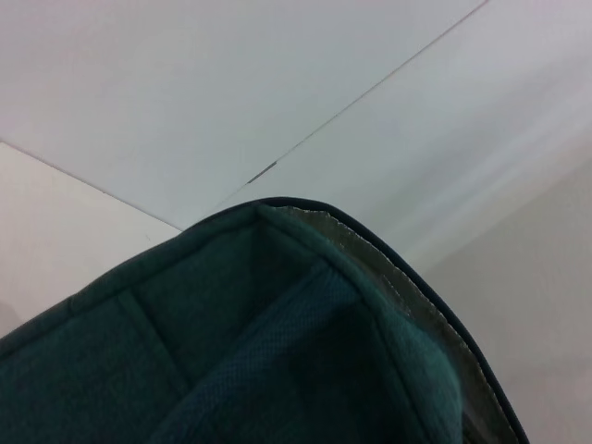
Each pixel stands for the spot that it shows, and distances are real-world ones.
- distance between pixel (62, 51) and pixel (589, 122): 1.210 m
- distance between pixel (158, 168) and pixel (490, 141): 0.685 m
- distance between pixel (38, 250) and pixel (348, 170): 0.506 m
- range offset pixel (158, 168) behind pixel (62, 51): 0.169 m
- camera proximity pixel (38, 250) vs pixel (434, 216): pixel (38, 250)
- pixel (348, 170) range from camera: 0.817 m
